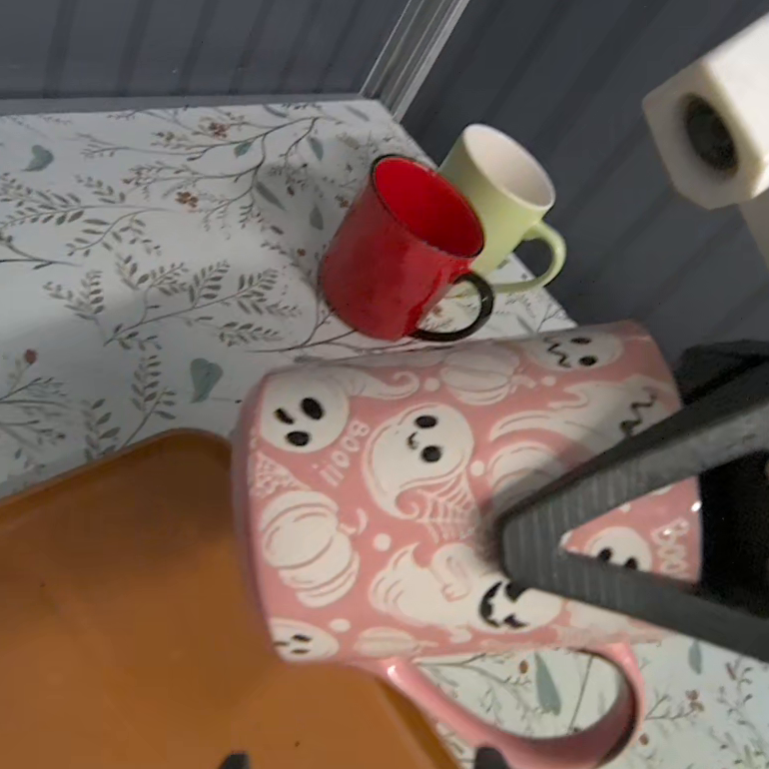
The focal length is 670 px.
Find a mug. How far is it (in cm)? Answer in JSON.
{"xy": [407, 239], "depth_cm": 41.0}
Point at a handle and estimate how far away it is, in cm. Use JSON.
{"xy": [568, 755], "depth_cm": 20.9}
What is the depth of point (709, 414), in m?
0.152
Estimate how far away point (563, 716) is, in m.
0.374
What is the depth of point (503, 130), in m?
0.673
